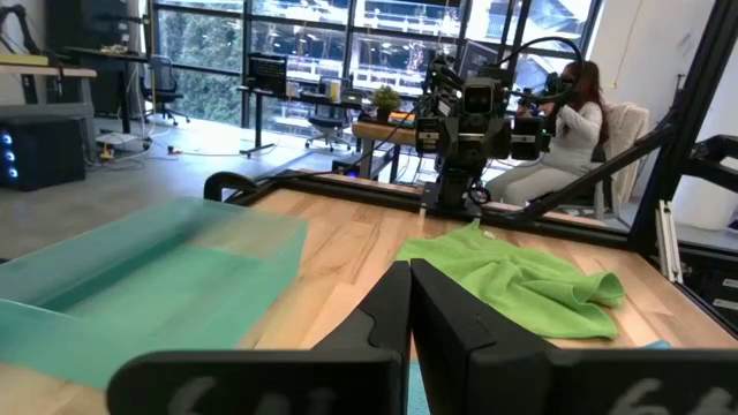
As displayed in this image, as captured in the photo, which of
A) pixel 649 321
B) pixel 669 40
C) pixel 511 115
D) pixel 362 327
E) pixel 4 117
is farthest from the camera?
pixel 669 40

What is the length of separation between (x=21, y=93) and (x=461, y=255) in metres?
4.025

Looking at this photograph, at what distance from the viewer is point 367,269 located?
48.3 centimetres

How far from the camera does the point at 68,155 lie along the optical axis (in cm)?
279.0

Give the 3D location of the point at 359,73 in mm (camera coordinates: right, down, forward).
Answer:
(-126, -1334, 3606)

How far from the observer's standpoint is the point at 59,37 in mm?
3353

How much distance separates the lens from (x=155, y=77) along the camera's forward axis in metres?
3.783

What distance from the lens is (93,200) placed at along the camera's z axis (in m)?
2.521

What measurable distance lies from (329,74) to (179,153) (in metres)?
1.681

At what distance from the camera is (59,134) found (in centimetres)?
271.1

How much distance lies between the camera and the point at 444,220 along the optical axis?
2.292 feet

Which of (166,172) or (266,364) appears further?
(166,172)

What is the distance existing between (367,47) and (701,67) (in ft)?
10.797

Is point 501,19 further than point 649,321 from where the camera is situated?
Yes

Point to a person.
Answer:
(566, 127)

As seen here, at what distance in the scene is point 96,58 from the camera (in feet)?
11.673

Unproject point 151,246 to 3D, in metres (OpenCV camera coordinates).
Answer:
(-0.265, 0.042, 0.446)

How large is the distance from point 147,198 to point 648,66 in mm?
4165
